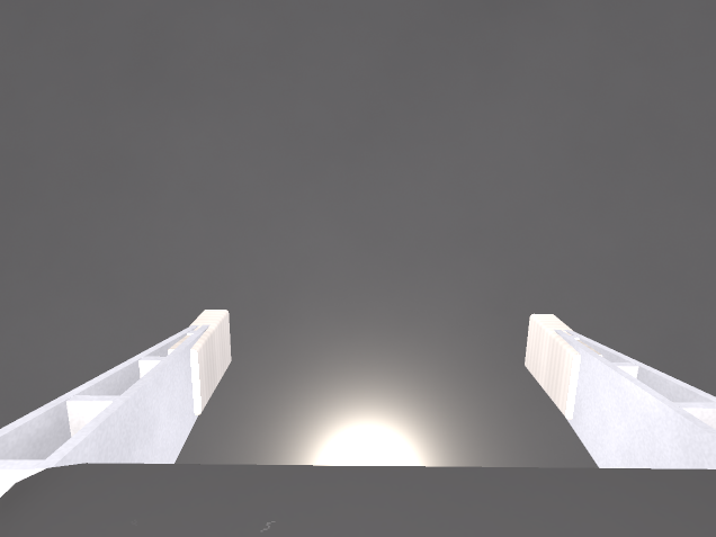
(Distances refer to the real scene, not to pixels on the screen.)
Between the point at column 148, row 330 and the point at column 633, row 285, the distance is twenty centimetres.
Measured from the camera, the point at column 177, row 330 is twenty centimetres away.
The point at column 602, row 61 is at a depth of twenty-two centimetres.
